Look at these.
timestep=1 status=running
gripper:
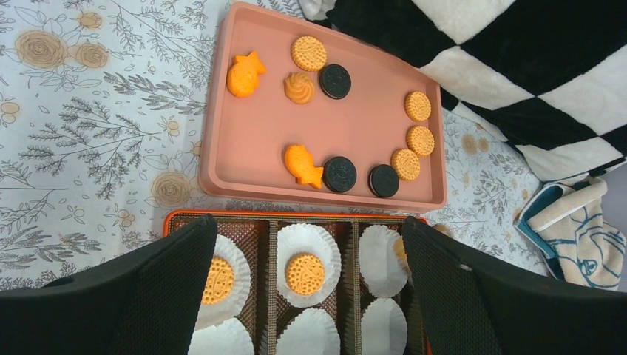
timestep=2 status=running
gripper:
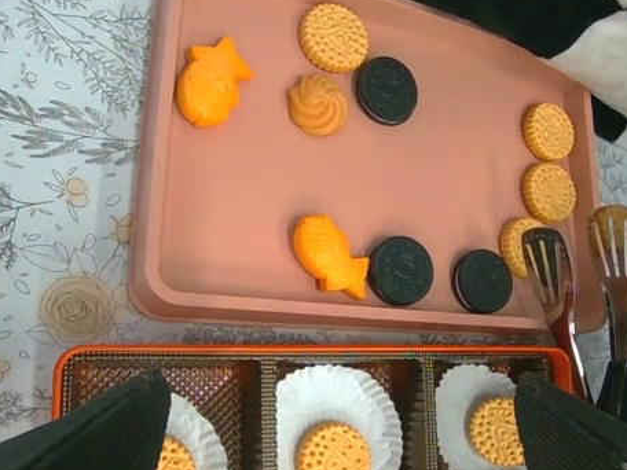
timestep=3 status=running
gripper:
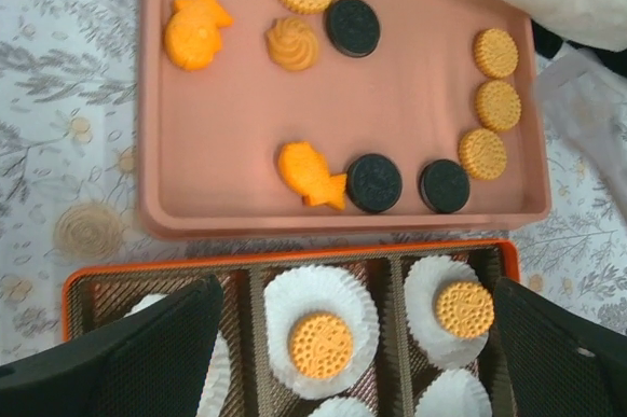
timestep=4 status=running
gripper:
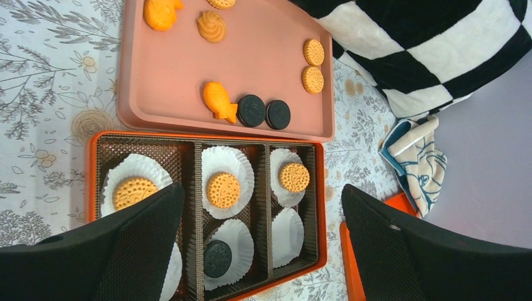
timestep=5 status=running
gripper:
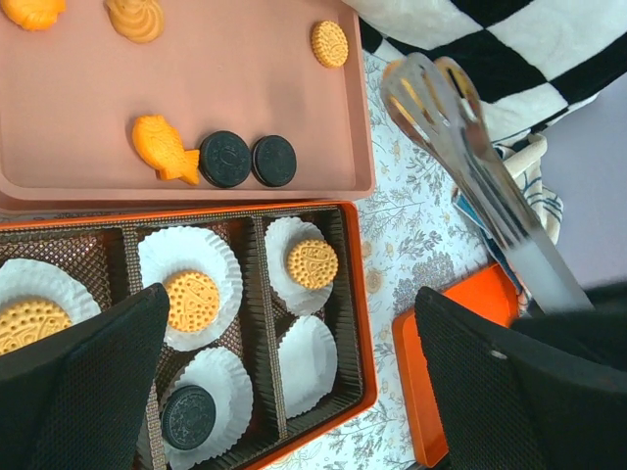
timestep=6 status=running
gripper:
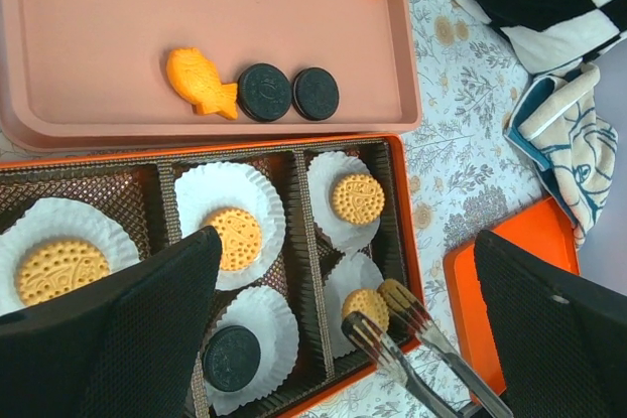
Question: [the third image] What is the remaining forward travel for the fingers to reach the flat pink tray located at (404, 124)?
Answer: 9.4 in ahead.

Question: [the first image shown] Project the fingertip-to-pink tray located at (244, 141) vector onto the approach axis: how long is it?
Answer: It's 7.5 in.

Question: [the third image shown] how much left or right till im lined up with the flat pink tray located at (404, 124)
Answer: 1.4 in right, more or less.

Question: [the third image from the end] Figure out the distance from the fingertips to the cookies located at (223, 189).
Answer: It's 8.9 in.

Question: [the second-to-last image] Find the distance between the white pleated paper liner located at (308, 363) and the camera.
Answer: Roughly 16.4 in from the viewpoint.

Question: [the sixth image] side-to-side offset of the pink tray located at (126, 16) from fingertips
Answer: That's 6.1 in left.

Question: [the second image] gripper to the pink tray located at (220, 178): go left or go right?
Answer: Left, as far as I can tell.

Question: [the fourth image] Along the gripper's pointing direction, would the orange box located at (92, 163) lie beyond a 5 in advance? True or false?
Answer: false

